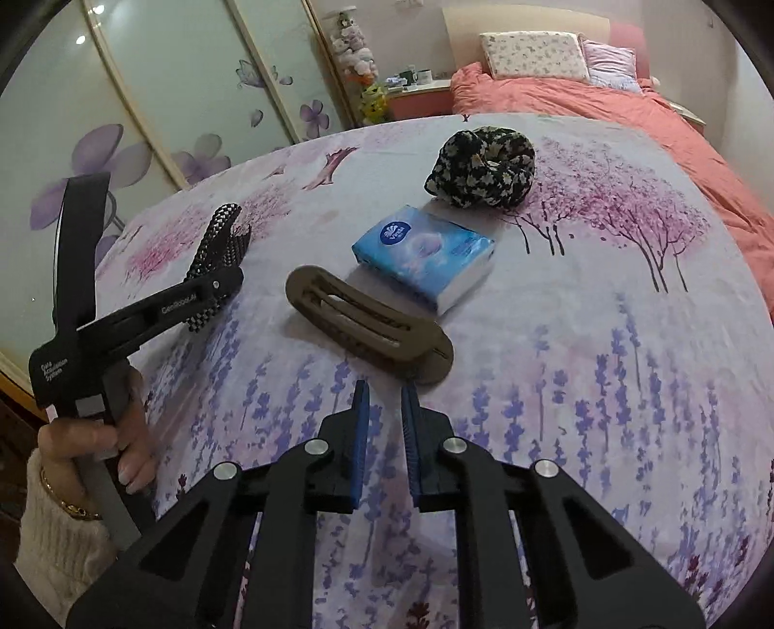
narrower than 0.5 inches, the brown hair clip? Yes or no?

no

Quick one: depth of the black floral scrunchie? A rough figure will do.

The scene depth at the black floral scrunchie is 6 inches.

How far from the blue tissue pack near (426, 252) is the brown hair clip near (368, 320)? A rough figure will do.

The segment joining the brown hair clip and the blue tissue pack has a length of 2 inches.

